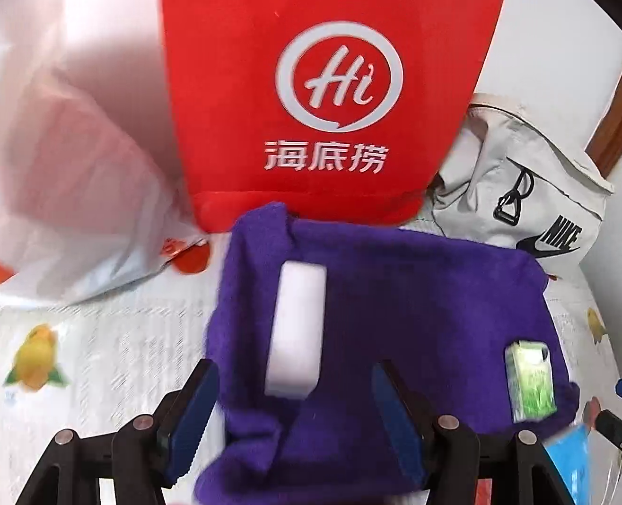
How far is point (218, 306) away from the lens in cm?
19.2

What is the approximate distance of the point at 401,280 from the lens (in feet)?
0.872

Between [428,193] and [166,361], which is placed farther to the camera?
[428,193]

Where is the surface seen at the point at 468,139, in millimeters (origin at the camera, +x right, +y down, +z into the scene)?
(163, -123, 256)

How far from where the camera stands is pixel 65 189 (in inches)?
4.88

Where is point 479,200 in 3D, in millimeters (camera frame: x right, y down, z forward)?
(178, -60, 268)

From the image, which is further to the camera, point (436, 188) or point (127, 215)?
point (436, 188)

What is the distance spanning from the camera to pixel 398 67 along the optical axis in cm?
16.3

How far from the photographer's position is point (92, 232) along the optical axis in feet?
0.507

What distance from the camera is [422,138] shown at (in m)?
0.215

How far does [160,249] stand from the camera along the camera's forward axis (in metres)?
0.234

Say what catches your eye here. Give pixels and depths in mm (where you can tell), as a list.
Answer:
- white foam block (297,331): 166 mm
- red paper bag (324,89): 172 mm
- white plastic bag (40,152)
- purple towel (396,303): 250 mm

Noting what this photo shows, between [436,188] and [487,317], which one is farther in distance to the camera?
[436,188]

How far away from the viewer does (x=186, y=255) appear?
0.823 ft

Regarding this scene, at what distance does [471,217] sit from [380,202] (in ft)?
0.362

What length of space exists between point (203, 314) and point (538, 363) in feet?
1.046

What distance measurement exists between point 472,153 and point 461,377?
0.219m

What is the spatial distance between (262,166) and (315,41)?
4.17 inches
